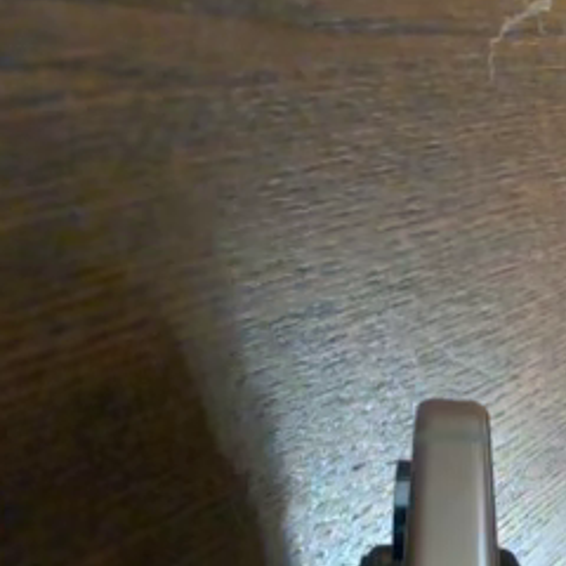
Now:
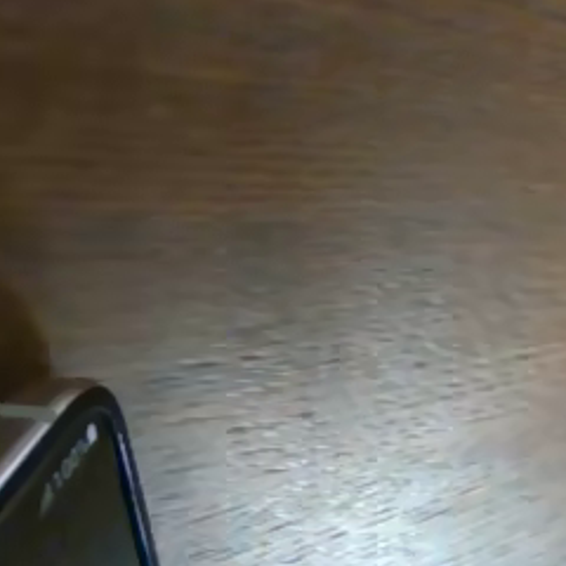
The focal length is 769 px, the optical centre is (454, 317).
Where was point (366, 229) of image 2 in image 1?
[243, 342]
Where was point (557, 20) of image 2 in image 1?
[404, 34]
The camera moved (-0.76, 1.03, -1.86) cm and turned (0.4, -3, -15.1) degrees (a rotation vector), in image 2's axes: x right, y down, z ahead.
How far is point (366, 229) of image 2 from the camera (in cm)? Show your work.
Same point in image 1: (243, 342)
Lens distortion: small
Without the rotation = (243, 342) rotated by (-0.4, 3, 15.1) degrees = (285, 297)
Parallax in x = 285 - 366 = -81 px
Pixels from centre = 285 - 454 = -169 px
Depth = (focal length * move right - pixels from centre * move ahead) / parallax = (769 * (-0.76) - (-169) * (-1.86)) / (-81) = (-584.44 - 314.34) / (-81) = -898.78 / (-81) = 11.1 cm
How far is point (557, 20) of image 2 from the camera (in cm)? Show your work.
Same point in image 1: (404, 34)
Lens distortion: small
Without the rotation = (404, 34) rotated by (-0.4, 3, 15.1) degrees = (518, 42)
Parallax in x = 518 - 557 = -39 px
Pixels from centre = 518 - 454 = 64 px
Depth = (focal length * move right - pixels from centre * move ahead) / parallax = (769 * (-0.76) - 64 * (-1.86)) / (-39) = (-584.44 - (-119.04)) / (-39) = -465.4 / (-39) = 11.9 cm
